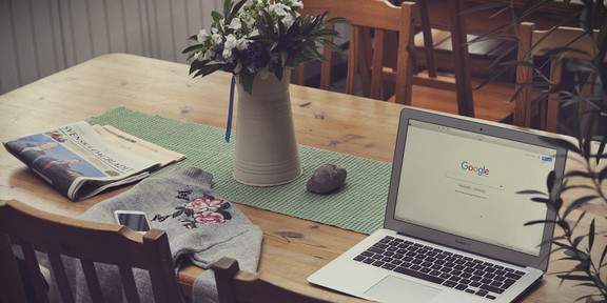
| the blue ribbon on vase real width | 0.01 meters |
| max dimension of the laptop keyboard | 0.27 meters |
| the gray stone maximum length | 0.08 meters |
